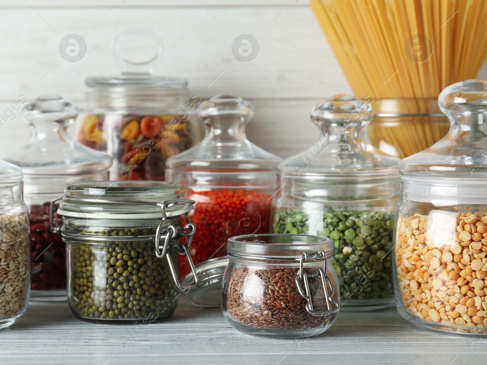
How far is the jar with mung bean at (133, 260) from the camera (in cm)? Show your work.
Opposite edges: (125, 181), (125, 322)
True size ≈ 10.2 cm
Size in the image = 322 − 181 = 141 px
Focal length ≈ 1600 px
Depth = focal length × true size / size in the image = 1600 × 10.2 / 141 = 115.7 cm
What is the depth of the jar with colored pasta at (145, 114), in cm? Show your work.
Opposite edges: (137, 29), (138, 180)
True size ≈ 12.3 cm
Size in the image = √((138 − 137)² + (180 − 29)²) = 151 px
Depth = focal length × true size / size in the image = 1600 × 12.3 / 151 = 130.3 cm
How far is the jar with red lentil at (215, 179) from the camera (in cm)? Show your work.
Opposite edges: (222, 95), (222, 256)
True size ≈ 12.5 cm
Size in the image = 256 − 95 = 161 px
Depth = focal length × true size / size in the image = 1600 × 12.5 / 161 = 124.2 cm
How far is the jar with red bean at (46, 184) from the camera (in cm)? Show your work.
Opposite edges: (57, 96), (37, 299)
True size ≈ 16.0 cm
Size in the image = √((57 − 37)² + (299 − 96)²) = 204 px
Depth = focal length × true size / size in the image = 1600 × 16.0 / 204 = 125.5 cm
